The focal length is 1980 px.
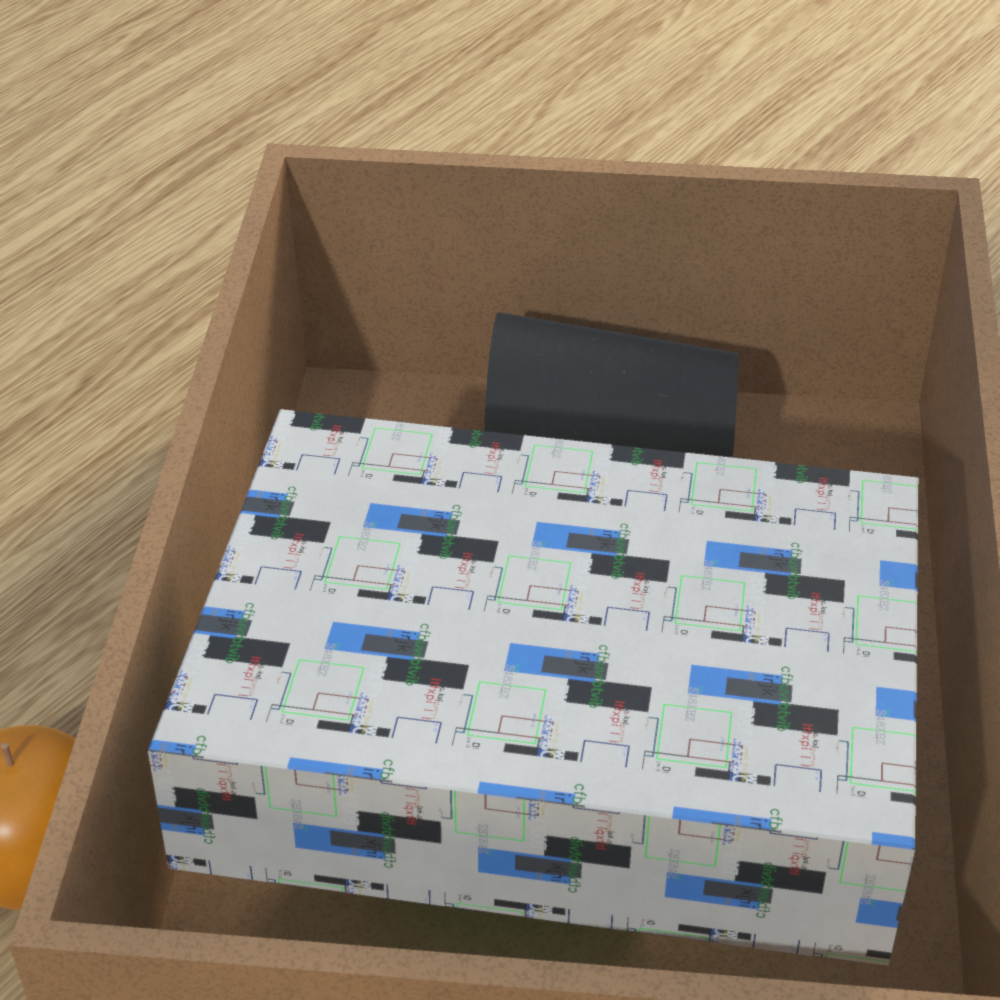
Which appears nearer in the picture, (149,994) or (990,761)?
(149,994)

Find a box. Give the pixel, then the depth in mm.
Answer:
[558,686], 597 mm

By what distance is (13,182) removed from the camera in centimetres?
103.3

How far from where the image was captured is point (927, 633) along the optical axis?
799 millimetres

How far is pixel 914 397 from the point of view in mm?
897

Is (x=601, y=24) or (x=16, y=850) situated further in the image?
(x=601, y=24)

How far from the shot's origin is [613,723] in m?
0.59

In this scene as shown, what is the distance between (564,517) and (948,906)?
0.20 meters

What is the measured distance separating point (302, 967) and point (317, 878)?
0.05 meters

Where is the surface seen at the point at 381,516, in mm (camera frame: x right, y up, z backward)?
(-39, -5, -653)

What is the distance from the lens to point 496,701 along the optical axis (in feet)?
1.95

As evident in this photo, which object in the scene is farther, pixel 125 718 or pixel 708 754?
pixel 125 718

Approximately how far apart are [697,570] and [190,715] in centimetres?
16.7

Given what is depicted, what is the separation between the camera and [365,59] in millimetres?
1115

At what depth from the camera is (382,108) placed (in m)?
1.08

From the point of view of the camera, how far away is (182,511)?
696 mm

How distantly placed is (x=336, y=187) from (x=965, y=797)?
36.5 centimetres

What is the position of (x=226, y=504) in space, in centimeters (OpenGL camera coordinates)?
(-10.6, -0.2, -76.7)
